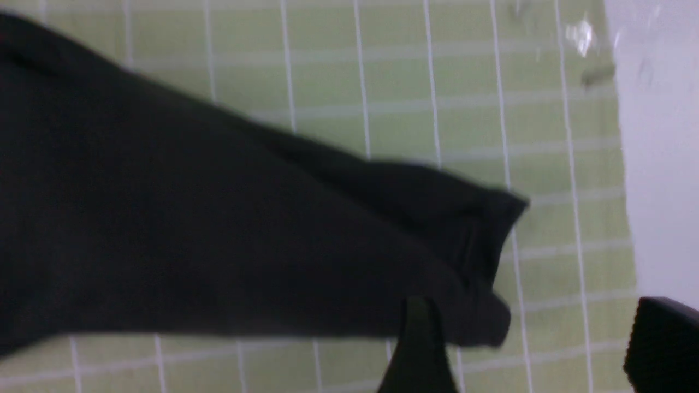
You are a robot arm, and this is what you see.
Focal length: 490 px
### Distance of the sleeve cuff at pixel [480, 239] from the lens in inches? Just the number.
12.6

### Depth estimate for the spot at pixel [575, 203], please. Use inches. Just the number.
13.5

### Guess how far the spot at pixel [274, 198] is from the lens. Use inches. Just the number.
11.5

